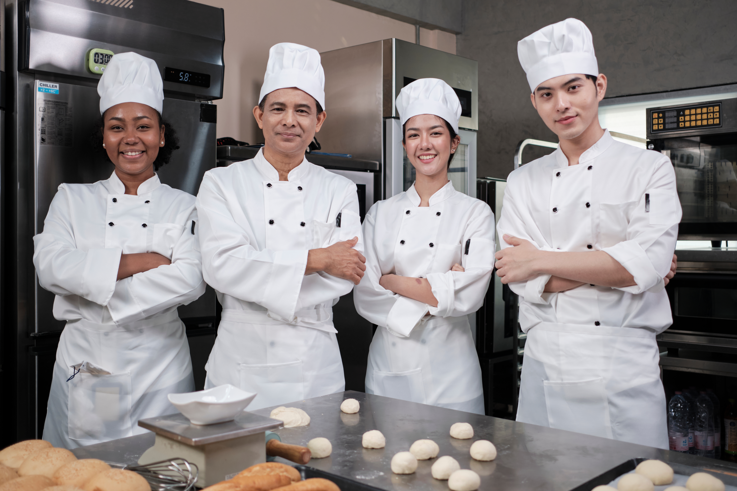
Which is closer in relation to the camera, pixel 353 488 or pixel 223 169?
pixel 353 488

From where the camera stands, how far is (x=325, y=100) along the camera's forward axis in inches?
139

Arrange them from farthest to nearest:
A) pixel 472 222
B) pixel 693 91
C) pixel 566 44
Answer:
pixel 693 91, pixel 472 222, pixel 566 44

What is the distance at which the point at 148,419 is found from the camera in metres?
1.14

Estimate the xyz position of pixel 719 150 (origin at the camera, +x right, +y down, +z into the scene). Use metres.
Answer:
(1.50, -0.41, 2.68)

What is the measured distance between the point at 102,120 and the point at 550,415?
186 cm

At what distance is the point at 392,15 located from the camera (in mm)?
4559

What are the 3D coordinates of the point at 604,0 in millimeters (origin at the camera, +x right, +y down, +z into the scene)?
(1631, -1701, 4367)

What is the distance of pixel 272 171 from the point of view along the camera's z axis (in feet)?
7.18

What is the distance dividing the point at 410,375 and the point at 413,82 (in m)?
1.12

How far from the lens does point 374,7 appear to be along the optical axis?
4.37m

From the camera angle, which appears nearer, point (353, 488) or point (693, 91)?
point (353, 488)

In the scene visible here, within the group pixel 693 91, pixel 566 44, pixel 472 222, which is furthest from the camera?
pixel 693 91

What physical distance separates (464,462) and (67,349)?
4.91 ft

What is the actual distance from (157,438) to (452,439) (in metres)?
0.60

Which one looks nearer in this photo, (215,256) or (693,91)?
(215,256)

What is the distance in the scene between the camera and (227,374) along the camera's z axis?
208cm

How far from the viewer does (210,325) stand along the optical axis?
2703 mm

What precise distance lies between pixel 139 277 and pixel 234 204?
0.38 m

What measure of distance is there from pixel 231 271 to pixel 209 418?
0.92m

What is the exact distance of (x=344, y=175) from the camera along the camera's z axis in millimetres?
3035

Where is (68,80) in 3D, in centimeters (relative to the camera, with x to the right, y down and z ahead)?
(-112, -62, 236)

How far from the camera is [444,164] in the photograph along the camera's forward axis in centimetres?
243
